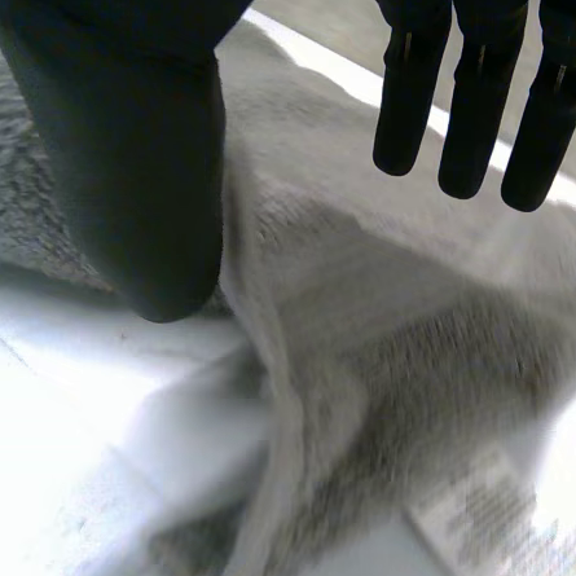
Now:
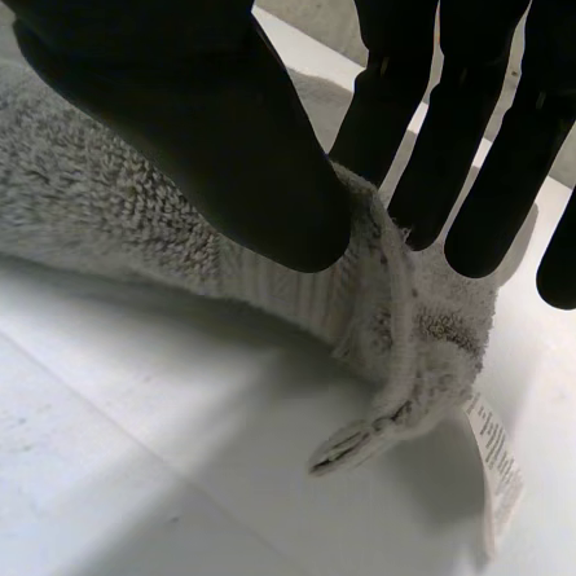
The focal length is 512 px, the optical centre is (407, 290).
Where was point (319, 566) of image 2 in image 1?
out of view
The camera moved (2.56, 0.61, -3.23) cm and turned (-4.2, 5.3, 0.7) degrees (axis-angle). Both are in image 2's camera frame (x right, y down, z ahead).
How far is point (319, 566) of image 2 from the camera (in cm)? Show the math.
Same point in image 1: out of view, so can't triangulate
Depth by eye ≈ 13.5 cm
